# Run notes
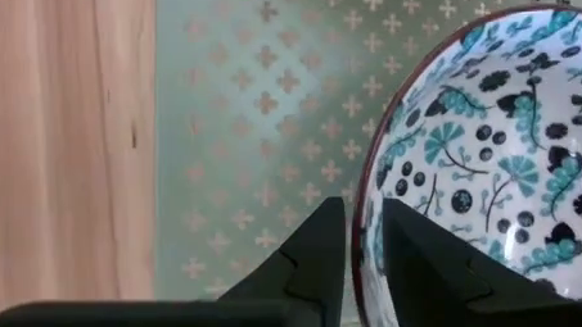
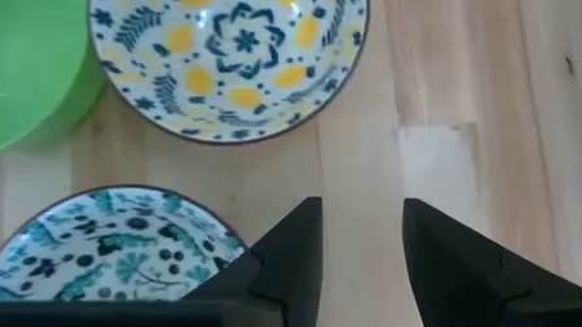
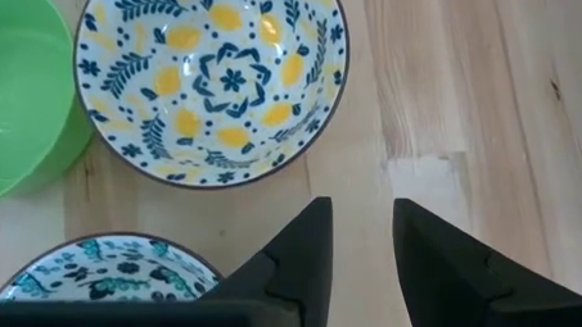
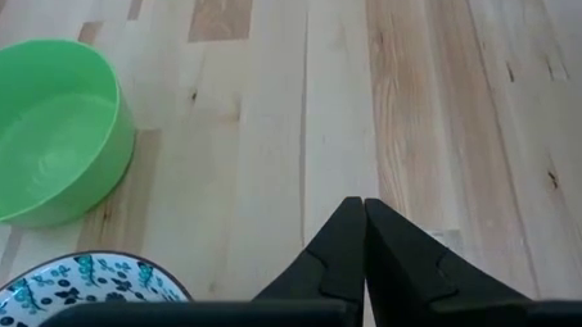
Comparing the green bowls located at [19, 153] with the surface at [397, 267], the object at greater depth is the green bowls located at [19, 153].
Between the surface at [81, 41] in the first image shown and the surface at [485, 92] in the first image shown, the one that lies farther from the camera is the surface at [81, 41] in the first image shown.
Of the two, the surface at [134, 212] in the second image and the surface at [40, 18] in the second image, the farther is the surface at [40, 18] in the second image.
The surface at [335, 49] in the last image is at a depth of 297 millimeters.
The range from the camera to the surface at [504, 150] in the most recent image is 248 millimeters.
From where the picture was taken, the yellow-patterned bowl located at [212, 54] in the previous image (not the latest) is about 232 millimeters away.
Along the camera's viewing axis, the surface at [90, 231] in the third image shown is 235 millimeters out.
